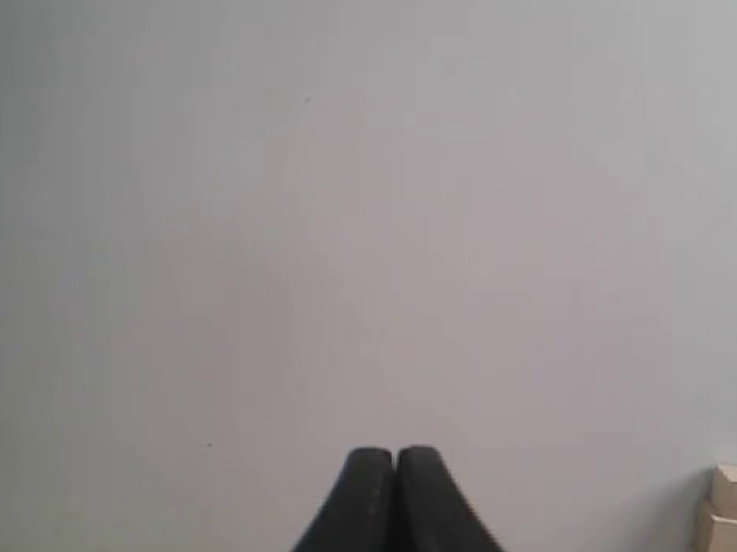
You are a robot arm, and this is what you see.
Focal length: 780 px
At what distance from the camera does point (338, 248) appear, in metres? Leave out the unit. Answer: 0.779
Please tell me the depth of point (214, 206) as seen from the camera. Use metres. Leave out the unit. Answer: 0.790
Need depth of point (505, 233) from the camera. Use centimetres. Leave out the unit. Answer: 75.5
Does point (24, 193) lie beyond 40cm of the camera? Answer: yes
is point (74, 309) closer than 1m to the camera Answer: yes
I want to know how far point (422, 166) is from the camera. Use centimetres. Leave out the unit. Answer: 75.7
